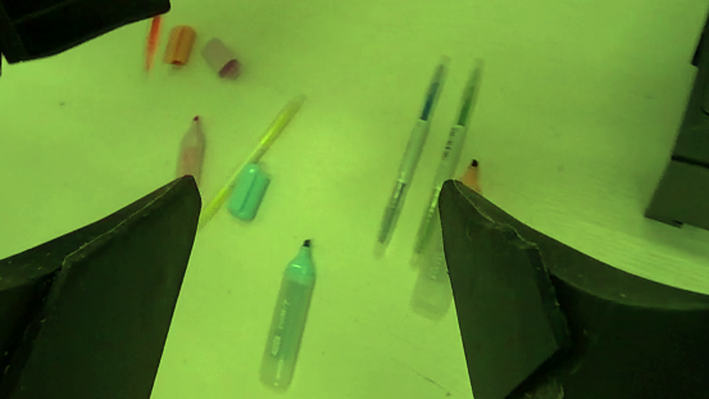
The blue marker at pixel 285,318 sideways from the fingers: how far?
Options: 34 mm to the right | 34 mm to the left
34 mm to the left
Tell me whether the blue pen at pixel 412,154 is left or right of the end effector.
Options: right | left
right
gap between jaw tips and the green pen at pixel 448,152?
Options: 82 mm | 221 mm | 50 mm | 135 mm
221 mm
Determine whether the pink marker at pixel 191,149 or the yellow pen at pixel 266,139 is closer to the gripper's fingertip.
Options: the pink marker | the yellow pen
the yellow pen
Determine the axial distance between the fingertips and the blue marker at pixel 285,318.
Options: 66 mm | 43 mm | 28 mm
43 mm
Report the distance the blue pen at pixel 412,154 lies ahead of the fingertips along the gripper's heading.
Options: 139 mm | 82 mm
139 mm
